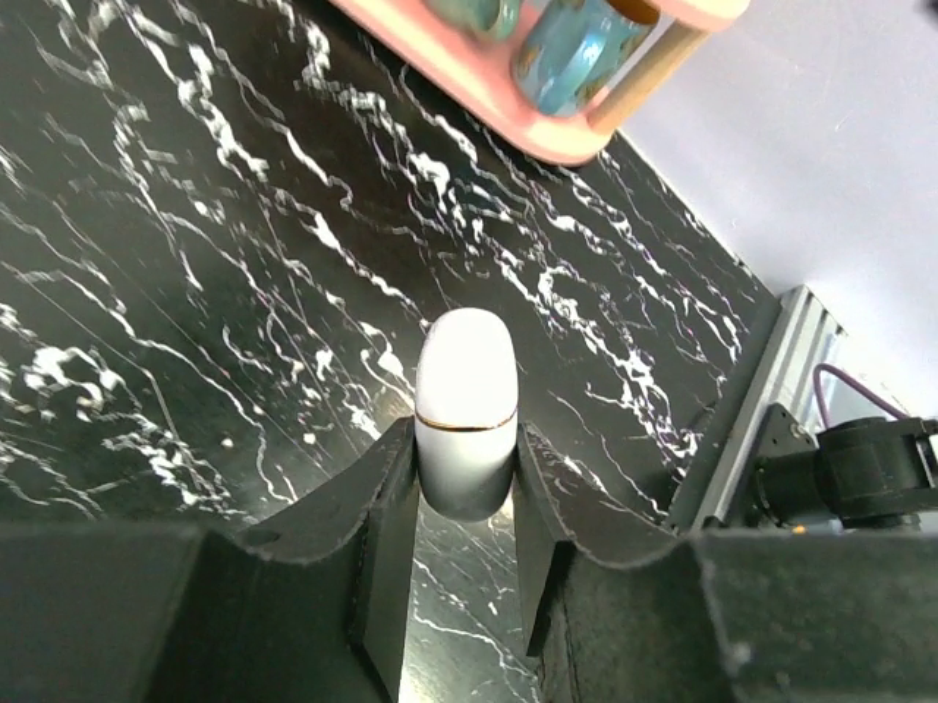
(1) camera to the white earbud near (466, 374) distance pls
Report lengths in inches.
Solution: 4.7 inches
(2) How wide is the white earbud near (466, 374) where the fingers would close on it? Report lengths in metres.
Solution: 0.022 metres
